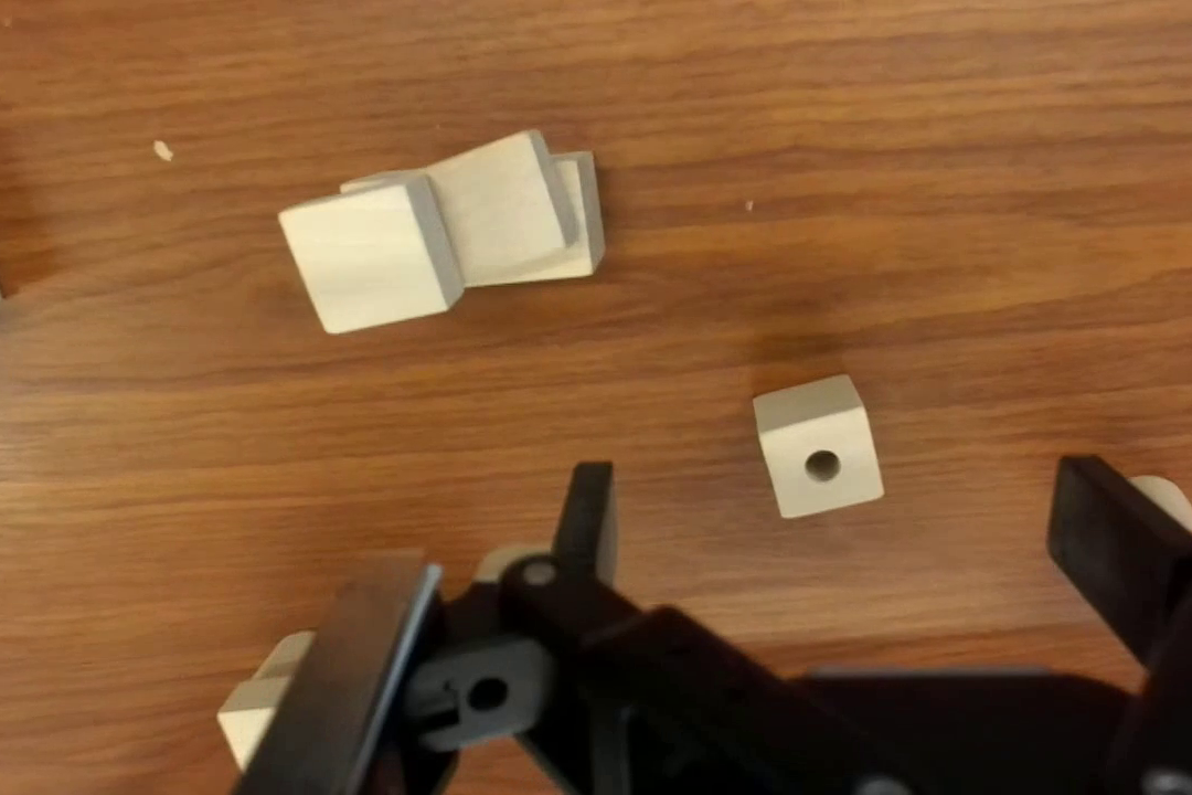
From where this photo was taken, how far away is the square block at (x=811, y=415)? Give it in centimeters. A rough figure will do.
22 cm.

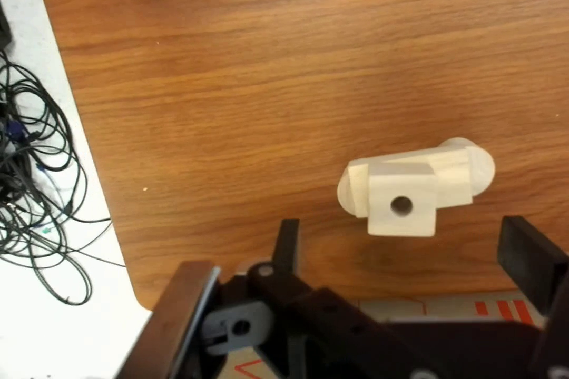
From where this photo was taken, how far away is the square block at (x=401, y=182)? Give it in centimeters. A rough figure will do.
19 cm.

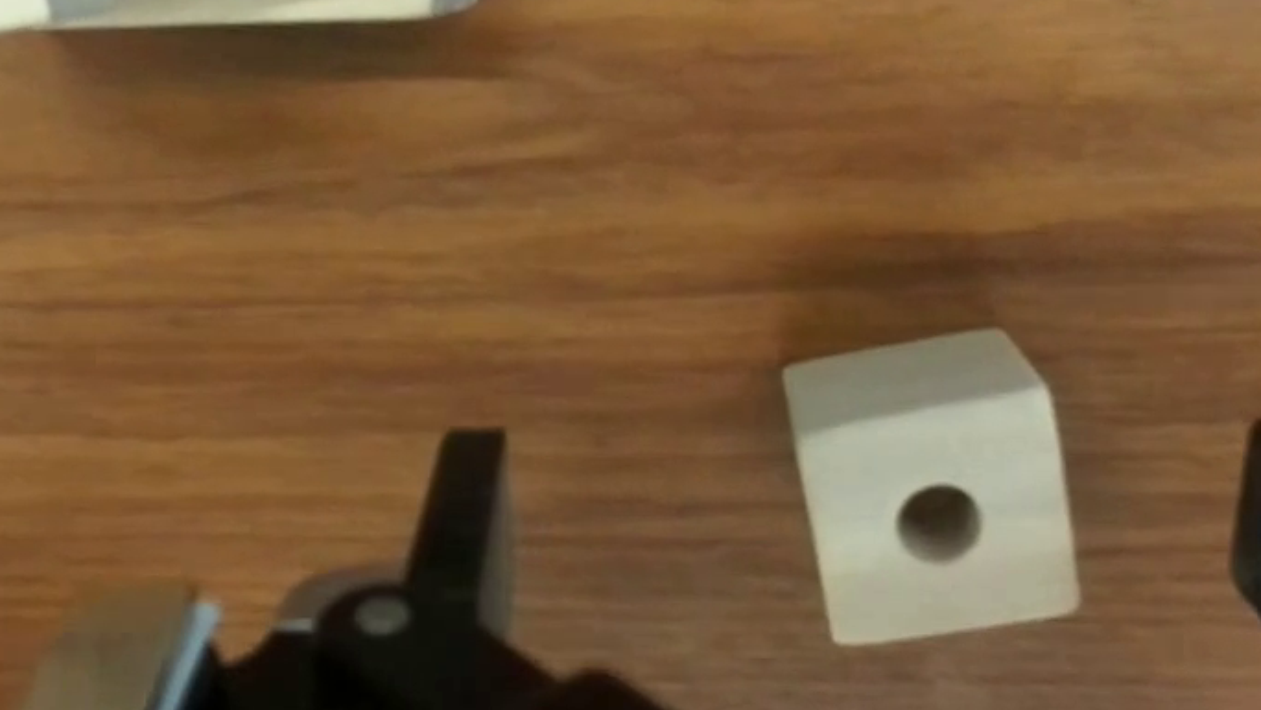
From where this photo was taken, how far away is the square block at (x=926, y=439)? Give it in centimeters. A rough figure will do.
16 cm.

